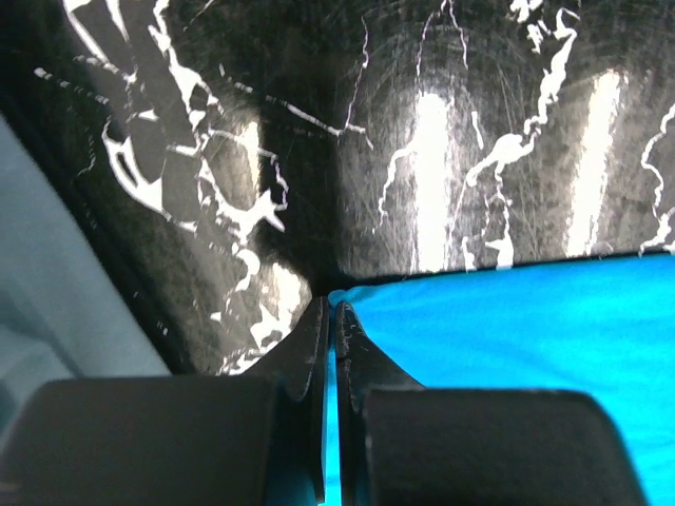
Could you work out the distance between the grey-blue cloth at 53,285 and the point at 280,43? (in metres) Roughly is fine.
Approximately 0.10 m.
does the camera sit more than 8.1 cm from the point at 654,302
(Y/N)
Y
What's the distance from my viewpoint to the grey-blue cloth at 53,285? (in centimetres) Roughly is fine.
It's about 13 cm away.
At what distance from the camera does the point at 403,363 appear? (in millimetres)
Depth: 162 mm.
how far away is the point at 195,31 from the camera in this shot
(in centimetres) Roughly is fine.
It's roughly 11 cm from the lens.
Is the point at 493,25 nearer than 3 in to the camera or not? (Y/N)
N
